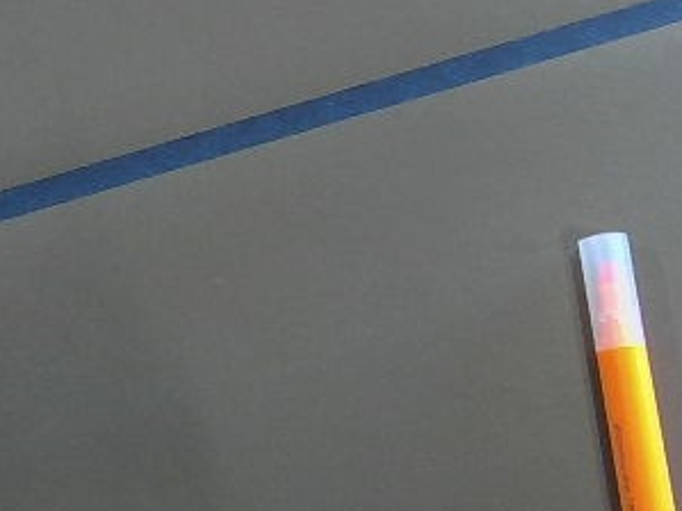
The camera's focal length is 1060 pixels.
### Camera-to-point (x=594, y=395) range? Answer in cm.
33.0

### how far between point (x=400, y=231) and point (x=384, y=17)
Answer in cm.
7.4

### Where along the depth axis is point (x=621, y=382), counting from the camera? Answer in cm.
32.5

